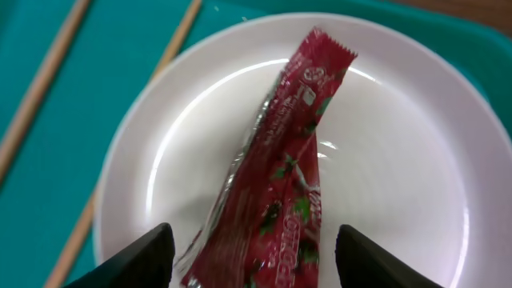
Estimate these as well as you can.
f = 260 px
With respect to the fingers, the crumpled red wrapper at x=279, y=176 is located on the right.
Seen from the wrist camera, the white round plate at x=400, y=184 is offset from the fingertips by seven centimetres to the right.
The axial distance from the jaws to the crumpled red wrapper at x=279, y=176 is three centimetres.
